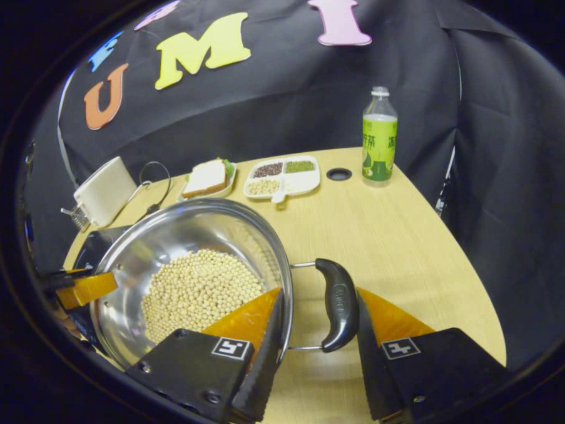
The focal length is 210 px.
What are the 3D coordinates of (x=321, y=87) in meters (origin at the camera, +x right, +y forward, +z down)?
(0.103, 0.515, -0.445)

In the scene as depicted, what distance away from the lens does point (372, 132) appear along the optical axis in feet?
0.933

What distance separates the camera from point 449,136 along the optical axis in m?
0.518

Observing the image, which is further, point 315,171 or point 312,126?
point 312,126

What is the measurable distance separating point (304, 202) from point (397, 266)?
0.675 feet

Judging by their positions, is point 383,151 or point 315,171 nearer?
point 383,151

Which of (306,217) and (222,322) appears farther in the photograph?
(306,217)

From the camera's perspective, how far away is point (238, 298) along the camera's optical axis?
0.198 meters

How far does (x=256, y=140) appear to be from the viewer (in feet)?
2.120

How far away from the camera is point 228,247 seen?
0.802 ft

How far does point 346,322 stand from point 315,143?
65.5cm

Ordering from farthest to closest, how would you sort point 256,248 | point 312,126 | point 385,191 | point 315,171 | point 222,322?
point 312,126, point 315,171, point 385,191, point 256,248, point 222,322

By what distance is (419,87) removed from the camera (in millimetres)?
438

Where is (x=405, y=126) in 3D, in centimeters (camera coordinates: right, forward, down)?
(41.3, 54.7, -34.7)

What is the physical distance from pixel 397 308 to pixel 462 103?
782mm

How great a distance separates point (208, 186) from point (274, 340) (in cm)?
39.8

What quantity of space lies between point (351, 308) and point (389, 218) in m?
0.230

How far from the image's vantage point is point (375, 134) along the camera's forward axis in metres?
0.283

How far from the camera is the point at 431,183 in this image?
0.676 m

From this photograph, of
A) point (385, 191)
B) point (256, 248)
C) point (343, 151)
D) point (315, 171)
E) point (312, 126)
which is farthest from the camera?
point (312, 126)

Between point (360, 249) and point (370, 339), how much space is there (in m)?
0.195

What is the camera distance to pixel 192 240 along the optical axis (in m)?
0.259

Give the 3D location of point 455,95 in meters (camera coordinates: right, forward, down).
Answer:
(0.592, 0.394, -0.492)
